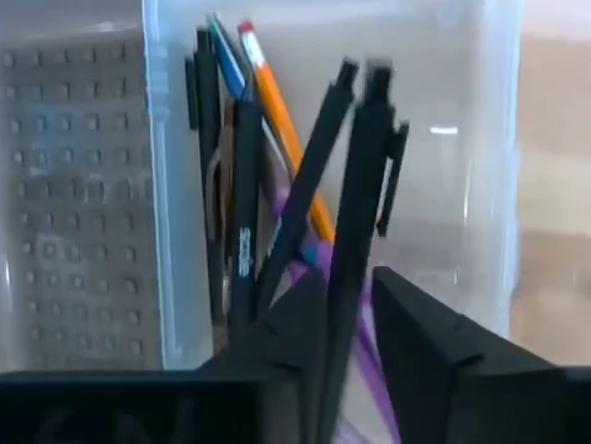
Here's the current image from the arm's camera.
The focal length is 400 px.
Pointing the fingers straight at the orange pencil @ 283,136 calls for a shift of 3 cm left and 3 cm up.
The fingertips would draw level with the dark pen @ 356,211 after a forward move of 2 cm.
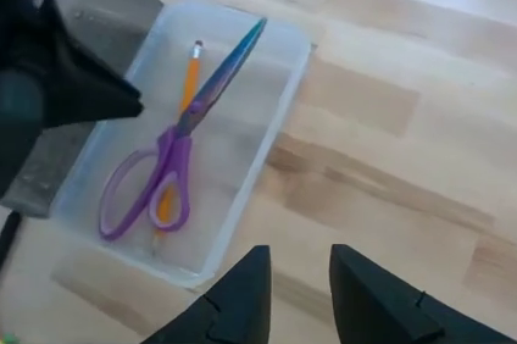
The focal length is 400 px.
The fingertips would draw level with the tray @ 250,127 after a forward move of 24 cm.
